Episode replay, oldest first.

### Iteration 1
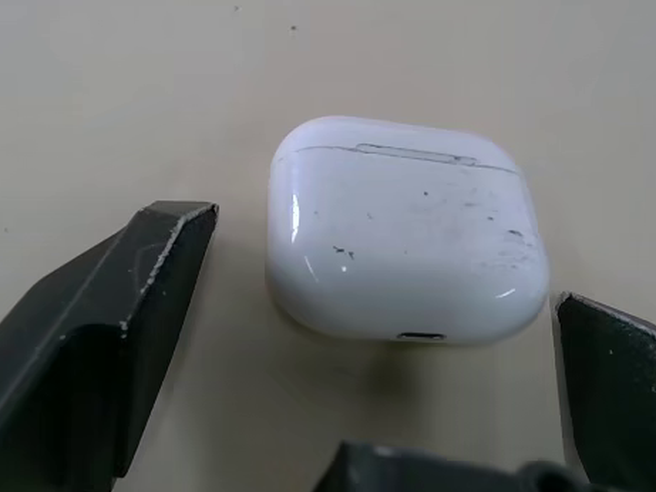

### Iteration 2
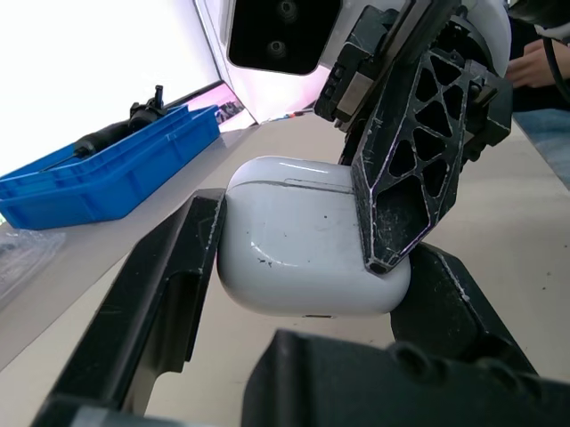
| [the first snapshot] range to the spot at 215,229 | 11 centimeters. |

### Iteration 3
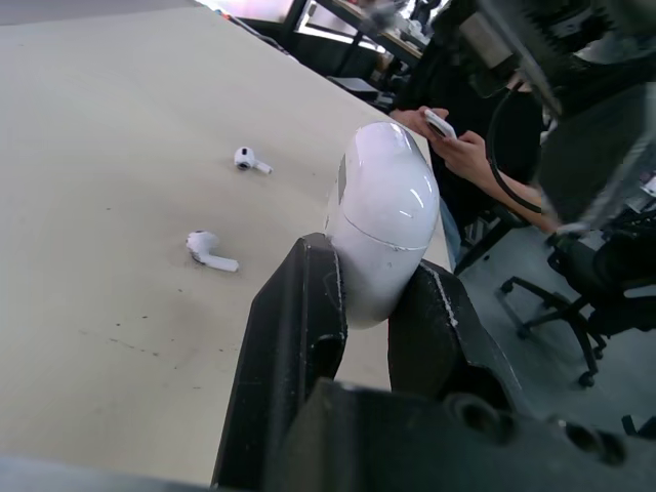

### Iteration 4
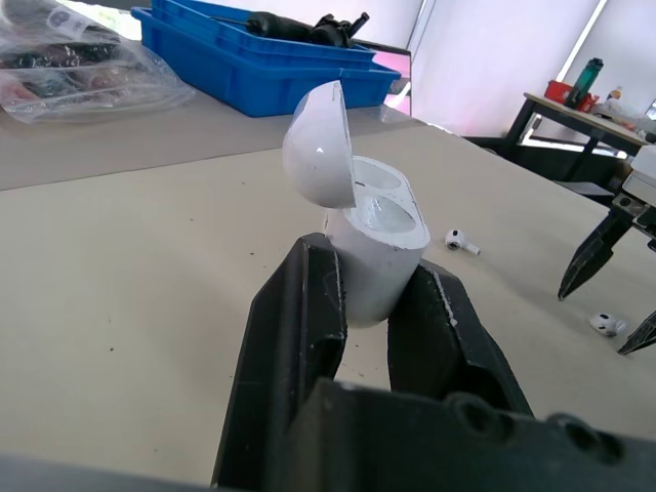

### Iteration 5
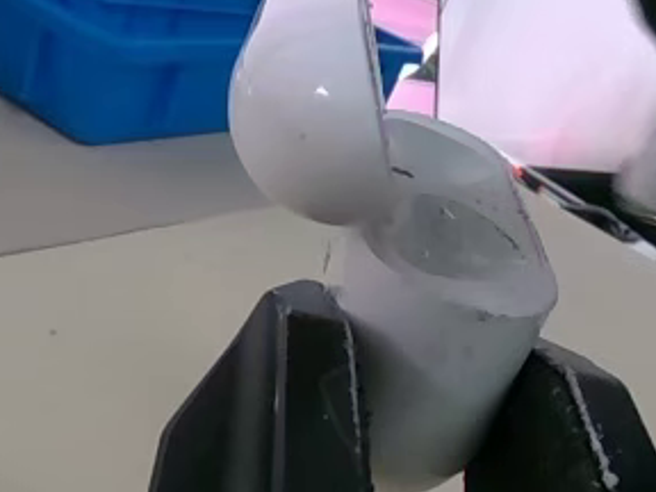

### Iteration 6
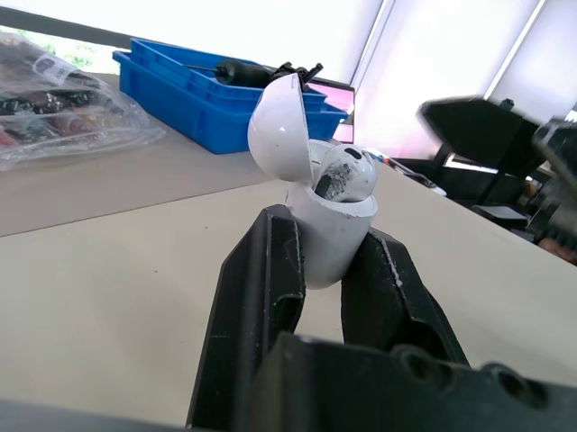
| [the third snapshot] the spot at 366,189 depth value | 8 centimeters. |
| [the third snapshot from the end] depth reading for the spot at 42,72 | 32 centimeters. |
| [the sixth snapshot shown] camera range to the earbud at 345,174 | 8 centimeters. |
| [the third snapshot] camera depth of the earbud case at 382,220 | 8 centimeters. |
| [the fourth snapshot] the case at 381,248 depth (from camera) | 8 centimeters. |
